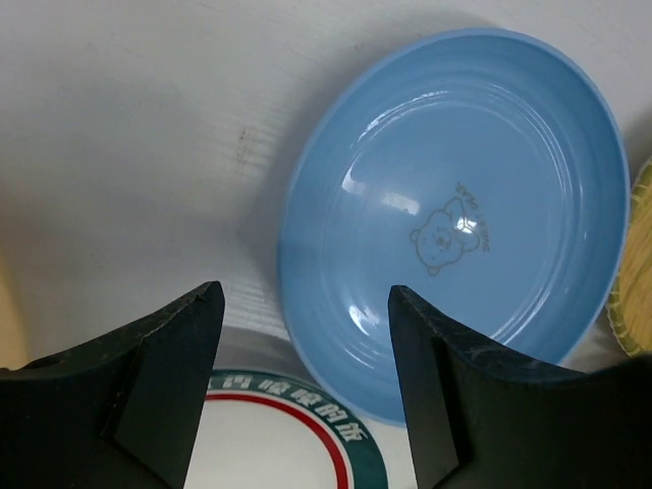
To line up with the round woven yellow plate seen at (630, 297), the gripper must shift right.
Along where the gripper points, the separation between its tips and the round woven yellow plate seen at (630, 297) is 5.2 centimetres.
